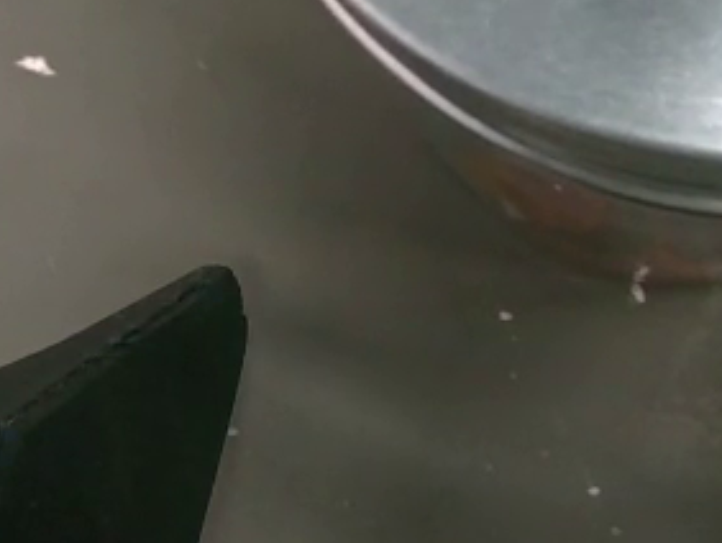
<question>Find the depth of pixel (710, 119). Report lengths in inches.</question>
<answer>2.2 in</answer>
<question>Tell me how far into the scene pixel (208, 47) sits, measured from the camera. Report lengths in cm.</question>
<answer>16.8 cm</answer>
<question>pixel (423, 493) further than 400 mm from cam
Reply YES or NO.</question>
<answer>NO</answer>
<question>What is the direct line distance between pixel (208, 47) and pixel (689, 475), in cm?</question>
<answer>10.2 cm</answer>
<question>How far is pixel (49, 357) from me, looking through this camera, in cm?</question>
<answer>11.5 cm</answer>
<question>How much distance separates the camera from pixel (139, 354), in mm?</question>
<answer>118 mm</answer>
